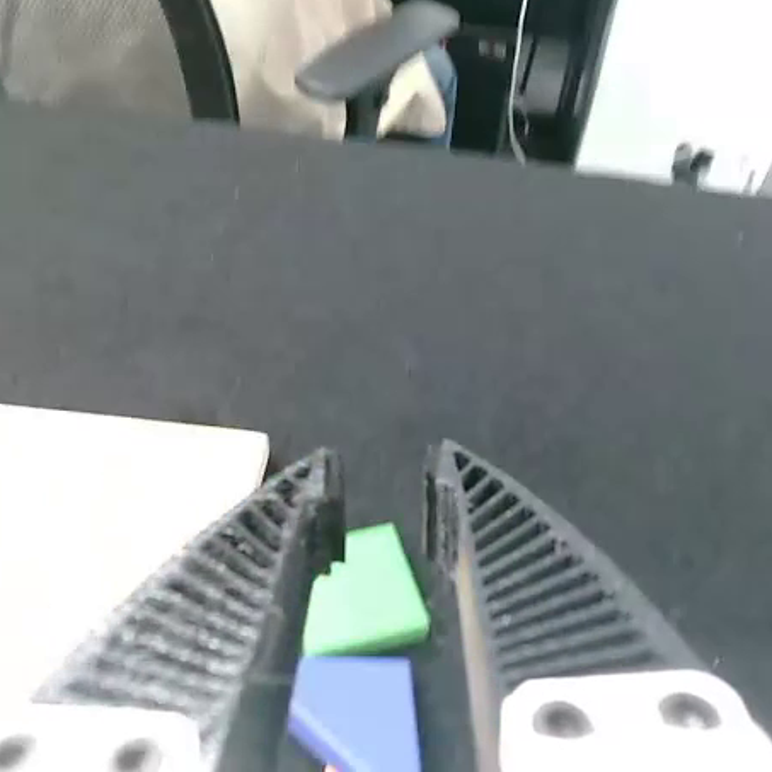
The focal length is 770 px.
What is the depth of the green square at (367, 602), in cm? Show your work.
Real size ≈ 3.6 cm
Edge pixels: (367, 527), (367, 653)
Size in the image = 653 − 527 = 126 px
Distance = focal length × real size ÷ size in the image = 770 × 3.6 ÷ 126 = 22.0 cm
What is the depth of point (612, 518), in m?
0.251
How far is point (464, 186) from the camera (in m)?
0.397
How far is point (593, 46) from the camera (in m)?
1.229
